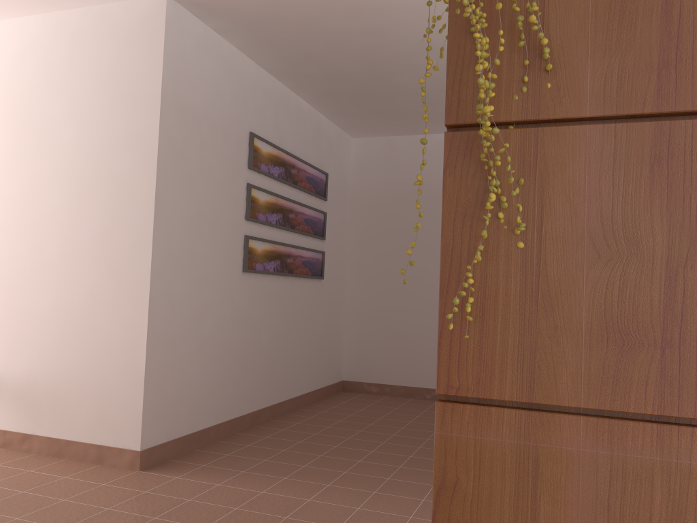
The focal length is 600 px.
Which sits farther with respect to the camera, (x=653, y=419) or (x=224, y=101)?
(x=224, y=101)

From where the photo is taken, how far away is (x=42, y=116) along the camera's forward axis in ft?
11.4

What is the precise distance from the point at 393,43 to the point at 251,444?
2615 mm

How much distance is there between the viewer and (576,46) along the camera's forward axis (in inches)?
33.4

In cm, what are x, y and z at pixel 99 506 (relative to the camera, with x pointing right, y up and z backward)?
(-106, -104, -257)

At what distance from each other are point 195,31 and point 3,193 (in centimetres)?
146

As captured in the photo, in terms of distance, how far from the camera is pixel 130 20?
3291 millimetres

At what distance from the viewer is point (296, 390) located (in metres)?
4.88

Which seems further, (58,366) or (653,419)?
(58,366)

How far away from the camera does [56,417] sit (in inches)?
129

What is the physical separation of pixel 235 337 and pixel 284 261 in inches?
33.6

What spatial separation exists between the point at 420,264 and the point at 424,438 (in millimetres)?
2056

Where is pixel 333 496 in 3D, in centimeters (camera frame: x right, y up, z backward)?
(-7, -110, -282)

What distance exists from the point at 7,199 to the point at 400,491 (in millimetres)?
2740

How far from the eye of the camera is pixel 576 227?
83 centimetres

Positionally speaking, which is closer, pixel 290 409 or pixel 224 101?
pixel 224 101

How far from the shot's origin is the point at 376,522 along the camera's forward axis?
2513 mm

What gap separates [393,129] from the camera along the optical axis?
5661 millimetres

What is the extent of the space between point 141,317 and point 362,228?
3116 millimetres

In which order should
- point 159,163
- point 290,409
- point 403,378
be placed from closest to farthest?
point 159,163 → point 290,409 → point 403,378

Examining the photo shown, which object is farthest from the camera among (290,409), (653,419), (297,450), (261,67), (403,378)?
(403,378)

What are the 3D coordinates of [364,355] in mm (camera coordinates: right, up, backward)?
(155, -913, -5849)

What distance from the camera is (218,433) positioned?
3.78 meters
